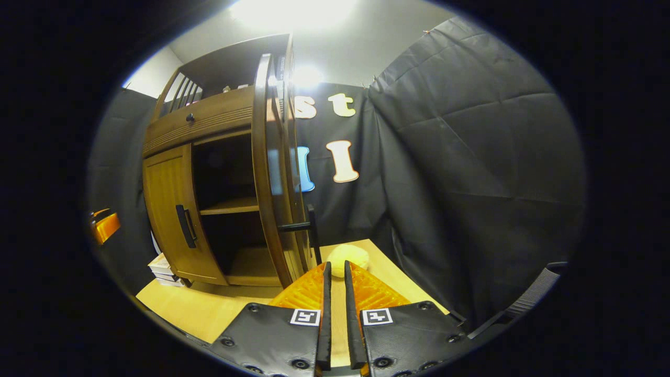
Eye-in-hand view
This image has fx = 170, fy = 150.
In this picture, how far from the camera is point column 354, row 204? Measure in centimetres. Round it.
124cm.

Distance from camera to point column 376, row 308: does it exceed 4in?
No.

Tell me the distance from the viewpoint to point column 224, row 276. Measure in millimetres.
398mm.

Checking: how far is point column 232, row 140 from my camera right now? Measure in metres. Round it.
0.41m.

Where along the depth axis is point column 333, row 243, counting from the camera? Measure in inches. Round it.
48in.

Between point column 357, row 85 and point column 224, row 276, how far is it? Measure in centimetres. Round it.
184cm.

